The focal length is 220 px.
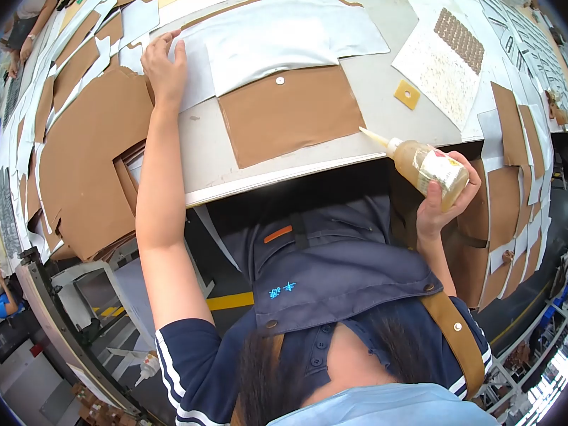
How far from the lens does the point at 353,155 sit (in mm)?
310

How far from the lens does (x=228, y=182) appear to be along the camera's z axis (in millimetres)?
322

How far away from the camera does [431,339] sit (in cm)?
16.3

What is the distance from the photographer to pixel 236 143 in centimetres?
31.2

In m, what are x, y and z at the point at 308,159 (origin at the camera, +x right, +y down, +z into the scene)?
(0.035, -0.079, 0.312)

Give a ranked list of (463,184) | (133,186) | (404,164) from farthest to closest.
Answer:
(133,186)
(404,164)
(463,184)

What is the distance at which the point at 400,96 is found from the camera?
0.944 feet

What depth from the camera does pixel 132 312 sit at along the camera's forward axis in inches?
19.88

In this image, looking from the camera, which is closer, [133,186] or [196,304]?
[196,304]

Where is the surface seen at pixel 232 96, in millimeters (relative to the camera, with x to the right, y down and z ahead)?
(-80, -181, 299)

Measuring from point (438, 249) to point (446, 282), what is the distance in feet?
0.29

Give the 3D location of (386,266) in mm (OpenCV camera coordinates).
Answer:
(142, 74, 274)

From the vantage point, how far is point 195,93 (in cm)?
29.7

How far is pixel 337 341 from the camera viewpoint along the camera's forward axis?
21.4 centimetres

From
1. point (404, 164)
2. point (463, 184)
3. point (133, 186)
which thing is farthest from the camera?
point (133, 186)

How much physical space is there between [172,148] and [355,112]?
282mm

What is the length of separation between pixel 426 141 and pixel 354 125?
138 millimetres

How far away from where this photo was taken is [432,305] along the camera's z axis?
0.20m

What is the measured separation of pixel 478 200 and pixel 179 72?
2.167 feet

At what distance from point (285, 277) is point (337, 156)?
7.53 inches

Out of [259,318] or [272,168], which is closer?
[259,318]

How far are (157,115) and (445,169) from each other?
15.36 inches

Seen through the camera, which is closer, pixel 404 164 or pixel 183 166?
pixel 404 164
